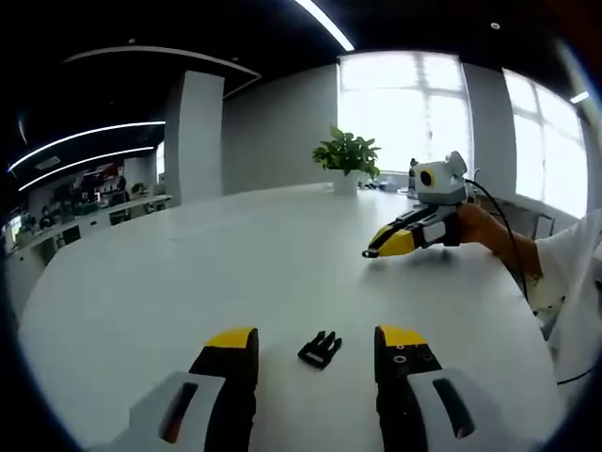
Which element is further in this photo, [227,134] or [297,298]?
[227,134]

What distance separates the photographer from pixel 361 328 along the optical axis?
0.145 m

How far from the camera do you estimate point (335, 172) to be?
3.249 ft

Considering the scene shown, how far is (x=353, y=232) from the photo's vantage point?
379mm

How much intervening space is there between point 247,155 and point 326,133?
1.415 metres

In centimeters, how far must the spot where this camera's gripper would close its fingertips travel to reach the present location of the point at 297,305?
5.2

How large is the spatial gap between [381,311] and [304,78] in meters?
3.115

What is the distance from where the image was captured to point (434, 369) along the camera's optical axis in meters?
0.054

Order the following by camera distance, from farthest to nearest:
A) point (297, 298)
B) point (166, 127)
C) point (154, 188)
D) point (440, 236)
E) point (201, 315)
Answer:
1. point (154, 188)
2. point (166, 127)
3. point (440, 236)
4. point (297, 298)
5. point (201, 315)

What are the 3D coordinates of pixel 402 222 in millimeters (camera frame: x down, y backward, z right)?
(-20, -263, 131)

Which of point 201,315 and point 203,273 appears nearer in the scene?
point 201,315

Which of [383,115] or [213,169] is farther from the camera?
[213,169]

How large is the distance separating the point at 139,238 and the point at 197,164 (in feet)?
8.539

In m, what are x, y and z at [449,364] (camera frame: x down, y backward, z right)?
(0.091, -0.093, 0.099)

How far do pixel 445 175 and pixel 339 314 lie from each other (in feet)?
0.750

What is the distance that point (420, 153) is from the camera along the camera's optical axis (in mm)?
1938

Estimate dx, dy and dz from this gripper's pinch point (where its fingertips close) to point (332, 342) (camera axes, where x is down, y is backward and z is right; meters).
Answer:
(0.023, -0.001, 0.018)

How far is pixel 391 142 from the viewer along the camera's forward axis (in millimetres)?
2076

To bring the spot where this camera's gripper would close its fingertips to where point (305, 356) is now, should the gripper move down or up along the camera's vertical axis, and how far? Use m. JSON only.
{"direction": "down", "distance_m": 0.026}

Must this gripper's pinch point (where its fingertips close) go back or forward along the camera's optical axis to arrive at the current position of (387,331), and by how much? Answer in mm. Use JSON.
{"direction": "back", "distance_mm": 34}

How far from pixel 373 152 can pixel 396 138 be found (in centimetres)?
144.7

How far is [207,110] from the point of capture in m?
2.294

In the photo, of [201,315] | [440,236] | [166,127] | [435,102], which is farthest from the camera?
[166,127]

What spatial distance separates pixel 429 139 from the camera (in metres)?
1.839

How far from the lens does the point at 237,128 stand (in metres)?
2.972

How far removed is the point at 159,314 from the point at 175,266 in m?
0.112

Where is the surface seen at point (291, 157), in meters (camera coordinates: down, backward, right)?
(-1.111, -2.647, -0.267)
